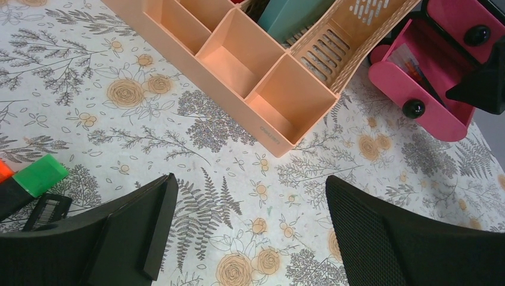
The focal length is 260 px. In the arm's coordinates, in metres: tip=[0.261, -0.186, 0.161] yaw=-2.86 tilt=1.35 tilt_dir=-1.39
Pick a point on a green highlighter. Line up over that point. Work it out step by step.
Green highlighter: at (39, 176)
Going straight down, the gripper lands at: (198, 220)
Gap right in the image ≈ -0.147 m
Gap up in the image ≈ 0.026 m
Image right, in the arm's axes = (cos(yaw), sin(yaw)) = (cos(-2.86), sin(-2.86)) = (-0.961, -0.278)
Image up, in the arm's axes = (-sin(yaw), cos(yaw)) = (0.278, -0.961)
Move = gap right × image right + gap up × image up = -0.147 × (-0.961, -0.278) + 0.026 × (0.278, -0.961) = (0.148, 0.016) m
New position = tip + move = (0.261, -0.186) + (0.148, 0.016) = (0.409, -0.170) m
Length of the move = √(0.148² + 0.016²) = 0.149 m
Lined up already (within 0.02 m)? 0.149 ≥ 0.02, so no
